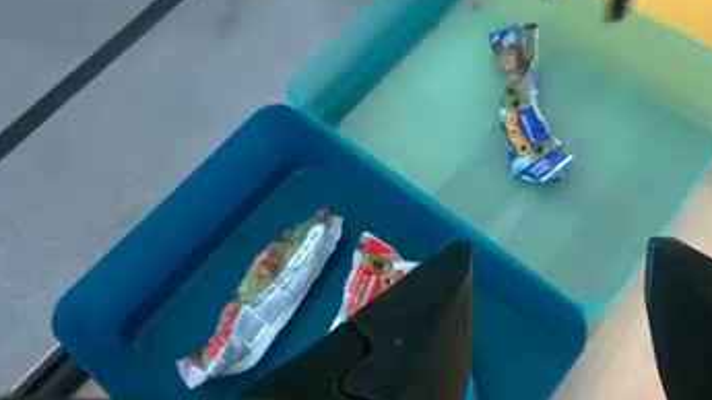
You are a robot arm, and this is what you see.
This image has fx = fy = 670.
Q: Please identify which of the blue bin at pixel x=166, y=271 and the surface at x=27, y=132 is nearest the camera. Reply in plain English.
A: The blue bin at pixel x=166, y=271 is closer.
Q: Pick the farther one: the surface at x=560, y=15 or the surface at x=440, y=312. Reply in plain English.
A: I think the surface at x=560, y=15.
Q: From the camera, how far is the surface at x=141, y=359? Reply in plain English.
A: It's 45.4 cm away.
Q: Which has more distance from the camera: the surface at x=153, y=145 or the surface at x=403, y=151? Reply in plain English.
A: It's the surface at x=153, y=145.
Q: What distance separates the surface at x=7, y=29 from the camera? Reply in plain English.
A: Its depth is about 204.0 cm.
